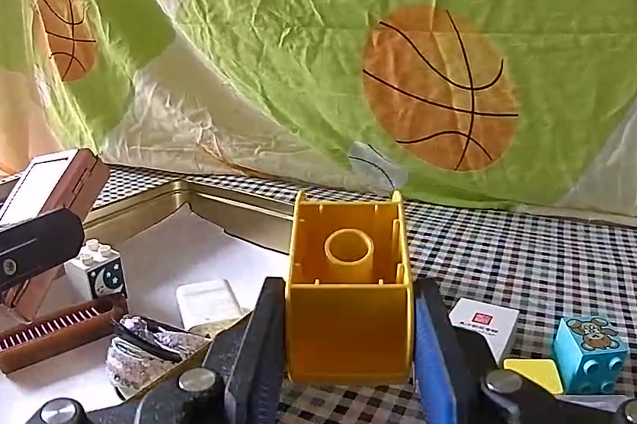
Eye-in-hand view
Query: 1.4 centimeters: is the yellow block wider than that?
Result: yes
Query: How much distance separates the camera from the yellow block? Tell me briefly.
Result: Close to 11.0 centimeters.
